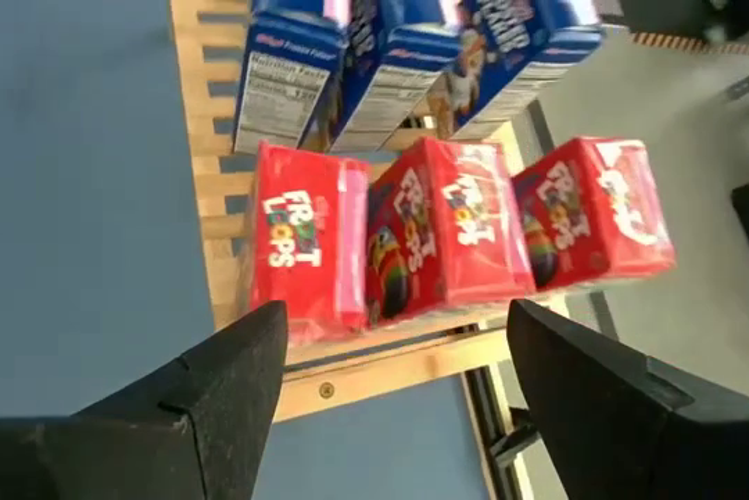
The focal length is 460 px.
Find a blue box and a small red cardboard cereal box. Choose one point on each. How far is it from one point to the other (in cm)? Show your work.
Blue box: pixel (404, 47), depth: about 21.9 cm
Small red cardboard cereal box: pixel (595, 231), depth: about 22.9 cm
Offset in the image plane: about 13.2 cm
Depth offset = 22.9 - 21.9 = 1.0 cm
Total distance = sqrt(offset in the image plane^2 + depth offset^2) = sqrt(13.2^2 + 1.0^2) = 13.2 cm
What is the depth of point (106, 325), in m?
0.389
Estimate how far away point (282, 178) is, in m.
0.171
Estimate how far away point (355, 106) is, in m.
0.261
